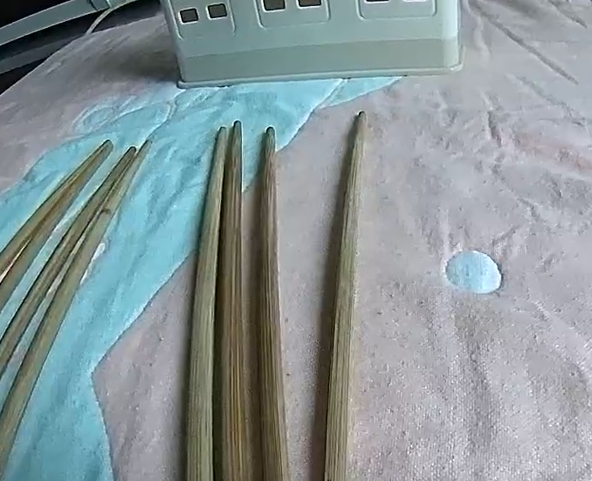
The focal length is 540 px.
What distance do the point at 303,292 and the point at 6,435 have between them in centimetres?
11.6

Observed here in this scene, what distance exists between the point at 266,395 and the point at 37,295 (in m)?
0.12

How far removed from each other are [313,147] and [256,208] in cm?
5.3

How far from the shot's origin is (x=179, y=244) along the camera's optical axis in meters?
0.22

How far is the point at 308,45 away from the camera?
0.33m

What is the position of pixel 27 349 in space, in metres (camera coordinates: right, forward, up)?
(-0.109, 0.194, -0.037)

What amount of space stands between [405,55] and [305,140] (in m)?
0.10

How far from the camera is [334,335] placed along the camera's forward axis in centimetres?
16.4

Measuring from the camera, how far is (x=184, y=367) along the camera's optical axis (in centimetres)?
16.8

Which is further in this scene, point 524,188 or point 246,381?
point 524,188

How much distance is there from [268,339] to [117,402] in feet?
0.18

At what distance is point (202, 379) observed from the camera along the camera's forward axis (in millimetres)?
157

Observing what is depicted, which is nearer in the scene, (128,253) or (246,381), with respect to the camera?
(246,381)

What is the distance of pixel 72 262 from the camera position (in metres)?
0.22

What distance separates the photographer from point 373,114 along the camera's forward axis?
0.28 m

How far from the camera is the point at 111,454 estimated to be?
0.15m

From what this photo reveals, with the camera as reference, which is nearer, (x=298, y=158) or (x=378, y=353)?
(x=378, y=353)

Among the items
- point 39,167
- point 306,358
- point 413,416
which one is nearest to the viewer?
point 413,416

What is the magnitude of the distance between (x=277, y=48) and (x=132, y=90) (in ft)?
0.43

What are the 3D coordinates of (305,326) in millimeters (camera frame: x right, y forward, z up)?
(3, 171, -28)

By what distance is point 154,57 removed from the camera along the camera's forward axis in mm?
460

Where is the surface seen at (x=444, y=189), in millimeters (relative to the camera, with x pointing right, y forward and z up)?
(59, 214, 22)

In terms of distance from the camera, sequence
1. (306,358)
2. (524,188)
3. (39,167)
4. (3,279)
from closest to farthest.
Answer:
(306,358)
(524,188)
(3,279)
(39,167)
